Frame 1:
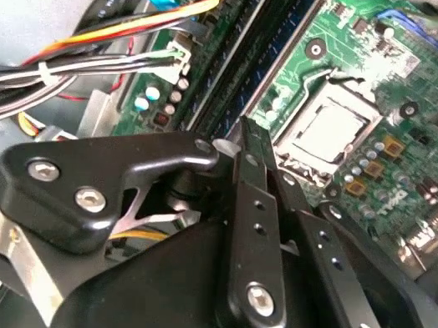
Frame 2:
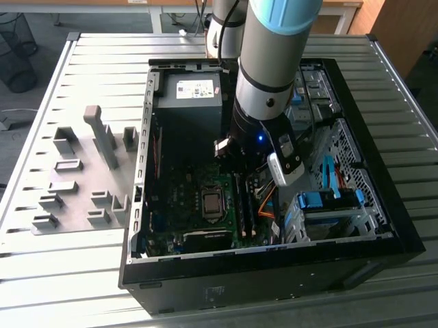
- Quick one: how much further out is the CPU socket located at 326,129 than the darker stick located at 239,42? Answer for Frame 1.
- 5.2 cm
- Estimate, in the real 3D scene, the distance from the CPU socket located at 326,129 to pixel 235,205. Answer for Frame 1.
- 13.2 cm
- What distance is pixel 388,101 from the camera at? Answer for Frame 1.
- 20.0 cm
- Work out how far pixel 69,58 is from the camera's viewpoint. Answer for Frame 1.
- 13.4 cm
